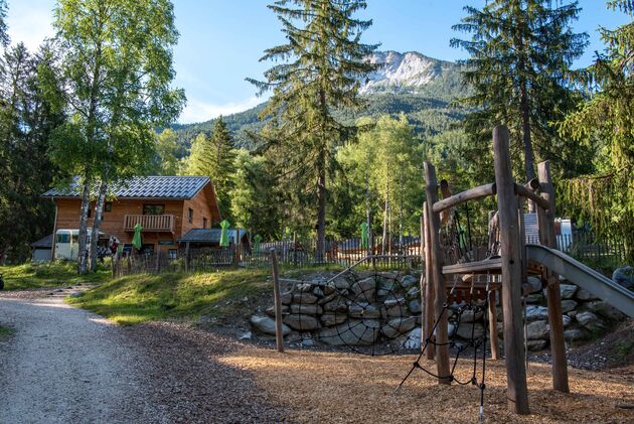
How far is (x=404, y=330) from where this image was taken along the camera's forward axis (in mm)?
14336

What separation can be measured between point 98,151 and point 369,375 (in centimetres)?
2115

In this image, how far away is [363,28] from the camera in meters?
23.5

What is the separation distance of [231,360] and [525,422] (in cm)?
633

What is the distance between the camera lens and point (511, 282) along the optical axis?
17.0ft

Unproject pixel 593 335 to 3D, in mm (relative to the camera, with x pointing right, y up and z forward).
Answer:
(7285, -3264, 12570)

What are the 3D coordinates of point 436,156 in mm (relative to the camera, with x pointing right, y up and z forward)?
(14941, 6935, 59719)

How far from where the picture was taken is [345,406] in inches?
229

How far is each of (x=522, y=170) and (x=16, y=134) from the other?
3808cm

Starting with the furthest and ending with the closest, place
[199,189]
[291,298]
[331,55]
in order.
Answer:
[199,189] → [331,55] → [291,298]

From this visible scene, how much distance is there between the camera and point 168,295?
17.5 meters

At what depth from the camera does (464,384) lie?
6.33 metres

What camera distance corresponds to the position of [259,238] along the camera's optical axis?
139ft

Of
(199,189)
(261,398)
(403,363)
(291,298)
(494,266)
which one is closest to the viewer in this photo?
(494,266)

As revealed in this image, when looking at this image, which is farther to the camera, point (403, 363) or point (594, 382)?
point (403, 363)

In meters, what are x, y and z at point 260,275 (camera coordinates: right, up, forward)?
(-2.06, -2.29, 17.23)

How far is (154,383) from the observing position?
24.0 feet

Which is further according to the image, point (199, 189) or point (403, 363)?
point (199, 189)

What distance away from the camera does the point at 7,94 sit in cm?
3148

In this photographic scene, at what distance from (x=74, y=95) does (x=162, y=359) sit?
2062 cm

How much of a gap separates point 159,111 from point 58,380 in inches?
806

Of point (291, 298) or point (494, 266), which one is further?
point (291, 298)

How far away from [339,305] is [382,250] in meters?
3.81
